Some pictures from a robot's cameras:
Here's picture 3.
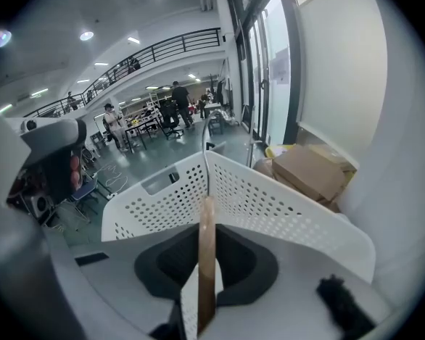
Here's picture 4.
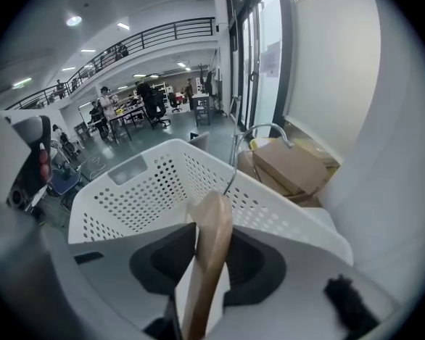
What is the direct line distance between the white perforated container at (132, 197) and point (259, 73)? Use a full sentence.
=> The distance separating the white perforated container at (132, 197) and point (259, 73) is roughly 6.6 feet.
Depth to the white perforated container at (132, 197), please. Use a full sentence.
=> Seen from the camera, the white perforated container at (132, 197) lies at a depth of 0.7 feet.
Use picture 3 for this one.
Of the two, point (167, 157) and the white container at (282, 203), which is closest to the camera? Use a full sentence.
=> Of point (167, 157) and the white container at (282, 203), the shallower in depth is the white container at (282, 203).
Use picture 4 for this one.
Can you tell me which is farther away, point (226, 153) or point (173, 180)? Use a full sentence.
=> Looking at point (226, 153) and point (173, 180), the one further back is point (226, 153).
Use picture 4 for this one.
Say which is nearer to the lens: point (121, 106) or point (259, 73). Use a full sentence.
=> Between point (121, 106) and point (259, 73), the one closer to the camera is point (259, 73).
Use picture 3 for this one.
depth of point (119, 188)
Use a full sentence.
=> In camera coordinates, point (119, 188) has a depth of 6.1 feet.
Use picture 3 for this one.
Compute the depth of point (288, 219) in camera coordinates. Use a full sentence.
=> The depth of point (288, 219) is 0.5 feet.
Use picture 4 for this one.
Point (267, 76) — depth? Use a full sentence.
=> Measured from the camera, point (267, 76) is 3.5 feet away.
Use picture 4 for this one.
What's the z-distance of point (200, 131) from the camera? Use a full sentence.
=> The z-distance from the camera to point (200, 131) is 8.7 feet.
